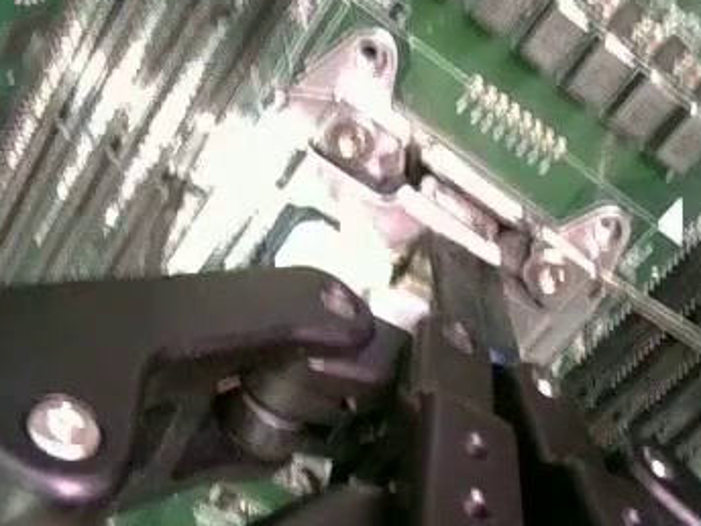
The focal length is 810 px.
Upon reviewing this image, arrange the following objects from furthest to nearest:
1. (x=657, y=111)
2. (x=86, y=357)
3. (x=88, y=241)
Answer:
(x=88, y=241), (x=657, y=111), (x=86, y=357)

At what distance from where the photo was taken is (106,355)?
84 millimetres

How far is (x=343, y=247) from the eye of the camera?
15.9 cm

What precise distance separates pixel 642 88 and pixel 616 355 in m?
0.06

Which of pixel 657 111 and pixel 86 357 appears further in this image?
pixel 657 111

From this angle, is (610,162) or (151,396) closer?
(151,396)

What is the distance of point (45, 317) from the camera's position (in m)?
0.08

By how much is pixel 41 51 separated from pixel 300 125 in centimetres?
4.6

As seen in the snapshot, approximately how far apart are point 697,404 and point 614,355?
0.02 metres

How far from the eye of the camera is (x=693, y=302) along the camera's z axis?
16.1 centimetres

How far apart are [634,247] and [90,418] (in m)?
0.12

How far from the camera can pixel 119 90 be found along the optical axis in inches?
5.85

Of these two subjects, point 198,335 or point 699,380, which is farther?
point 699,380

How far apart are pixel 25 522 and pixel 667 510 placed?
3.37 inches

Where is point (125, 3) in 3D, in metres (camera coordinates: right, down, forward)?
(-0.038, -0.044, 0.142)

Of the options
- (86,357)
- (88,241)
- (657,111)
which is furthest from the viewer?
(88,241)

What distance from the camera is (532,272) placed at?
6.21 inches

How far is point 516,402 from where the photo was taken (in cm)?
12.0

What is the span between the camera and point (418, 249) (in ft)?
0.53

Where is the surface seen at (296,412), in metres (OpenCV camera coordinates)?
(-0.007, 0.021, 0.111)

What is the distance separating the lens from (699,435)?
0.17 meters

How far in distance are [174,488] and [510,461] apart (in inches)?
1.68

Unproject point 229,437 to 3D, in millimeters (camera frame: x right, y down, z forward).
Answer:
(-17, 24, 111)
